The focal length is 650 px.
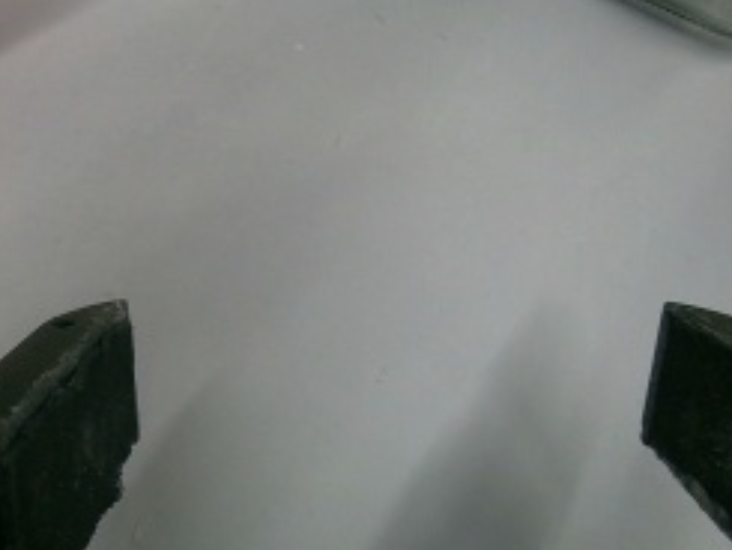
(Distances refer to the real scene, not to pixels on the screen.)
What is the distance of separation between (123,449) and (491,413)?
0.225 feet

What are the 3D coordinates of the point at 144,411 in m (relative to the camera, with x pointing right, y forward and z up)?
(-0.040, 0.114, -0.024)

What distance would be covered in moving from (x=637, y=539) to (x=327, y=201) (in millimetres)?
92

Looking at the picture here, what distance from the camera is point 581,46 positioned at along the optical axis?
0.634 feet

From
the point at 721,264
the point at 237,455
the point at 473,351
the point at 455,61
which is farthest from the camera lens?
the point at 455,61

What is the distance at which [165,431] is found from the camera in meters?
0.11

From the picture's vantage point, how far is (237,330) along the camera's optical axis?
125mm

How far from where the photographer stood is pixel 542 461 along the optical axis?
0.407 feet

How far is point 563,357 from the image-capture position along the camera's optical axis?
5.39 inches

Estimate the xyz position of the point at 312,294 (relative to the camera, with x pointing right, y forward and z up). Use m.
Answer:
(-0.011, 0.133, -0.004)

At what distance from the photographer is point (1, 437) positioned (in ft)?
0.20

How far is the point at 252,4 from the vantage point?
0.18 meters

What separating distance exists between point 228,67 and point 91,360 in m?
0.10

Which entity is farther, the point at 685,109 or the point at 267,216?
the point at 685,109

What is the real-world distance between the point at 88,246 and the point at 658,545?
12.4 cm

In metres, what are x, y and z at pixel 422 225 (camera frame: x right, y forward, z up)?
(0.013, 0.148, 0.011)

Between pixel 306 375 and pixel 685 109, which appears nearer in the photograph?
pixel 306 375

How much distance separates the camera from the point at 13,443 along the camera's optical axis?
0.202 feet

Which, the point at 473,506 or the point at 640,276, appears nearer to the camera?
the point at 473,506

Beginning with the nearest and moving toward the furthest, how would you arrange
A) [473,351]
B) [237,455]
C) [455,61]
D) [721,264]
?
[237,455], [473,351], [721,264], [455,61]

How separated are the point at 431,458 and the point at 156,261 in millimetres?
67

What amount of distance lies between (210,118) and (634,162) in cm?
10.8

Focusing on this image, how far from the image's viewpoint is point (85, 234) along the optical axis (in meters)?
0.13
